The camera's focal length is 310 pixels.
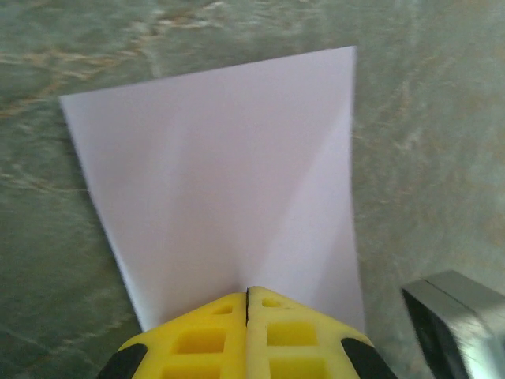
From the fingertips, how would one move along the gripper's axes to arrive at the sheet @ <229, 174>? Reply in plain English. The end effector reaches the sheet @ <229, 174> with its fingertips after moving 0.7 centimetres to the left, 3.7 centimetres up and 1.3 centimetres forward.
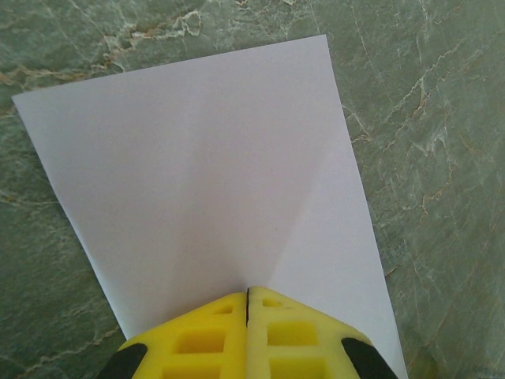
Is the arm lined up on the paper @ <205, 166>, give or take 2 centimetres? no
